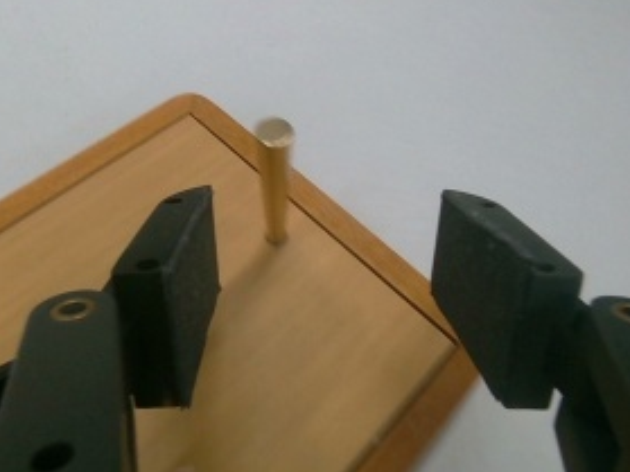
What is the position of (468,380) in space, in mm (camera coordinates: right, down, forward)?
(37, 35, 120)

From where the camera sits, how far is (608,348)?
6.4cm

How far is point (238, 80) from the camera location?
191 mm

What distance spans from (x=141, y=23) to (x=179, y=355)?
0.173 m

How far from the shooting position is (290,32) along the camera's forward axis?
0.679 feet

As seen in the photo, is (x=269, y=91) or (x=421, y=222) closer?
(x=421, y=222)

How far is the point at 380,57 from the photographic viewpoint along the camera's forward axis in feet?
0.671

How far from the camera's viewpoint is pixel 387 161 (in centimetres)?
17.8

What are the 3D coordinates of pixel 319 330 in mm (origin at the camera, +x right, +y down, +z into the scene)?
(1, 23, 121)

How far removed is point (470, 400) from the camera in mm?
138

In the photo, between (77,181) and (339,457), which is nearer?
(339,457)

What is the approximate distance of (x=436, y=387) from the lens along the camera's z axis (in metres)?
0.118

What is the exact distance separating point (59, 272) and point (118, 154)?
3.9cm

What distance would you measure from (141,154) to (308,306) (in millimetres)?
67

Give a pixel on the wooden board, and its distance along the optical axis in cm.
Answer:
(278,342), 11.8 cm

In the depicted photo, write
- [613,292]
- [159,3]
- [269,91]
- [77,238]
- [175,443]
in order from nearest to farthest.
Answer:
1. [175,443]
2. [77,238]
3. [613,292]
4. [269,91]
5. [159,3]

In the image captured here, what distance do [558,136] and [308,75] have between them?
0.326ft

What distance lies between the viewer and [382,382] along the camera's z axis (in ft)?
0.381
